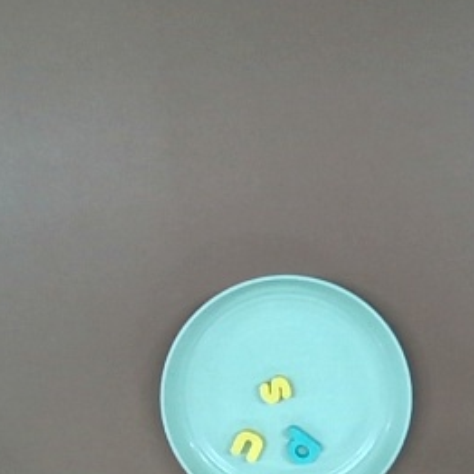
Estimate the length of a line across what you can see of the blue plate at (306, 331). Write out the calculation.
True size ≈ 19.8 cm
Opposite edges: (161, 398), (411, 398)
Size in the image = 411 − 161 = 250 px
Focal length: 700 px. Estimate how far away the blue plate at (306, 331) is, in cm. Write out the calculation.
Distance = focal length × true size ÷ size in the image = 700 × 19.8 ÷ 250 = 55.4 cm
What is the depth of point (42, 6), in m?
0.54
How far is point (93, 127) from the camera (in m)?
0.55
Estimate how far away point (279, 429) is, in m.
0.57
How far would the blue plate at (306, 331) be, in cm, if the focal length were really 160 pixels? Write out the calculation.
Distance = focal length × true size ÷ size in the image = 160 × 19.8 ÷ 250 = 12.7 cm
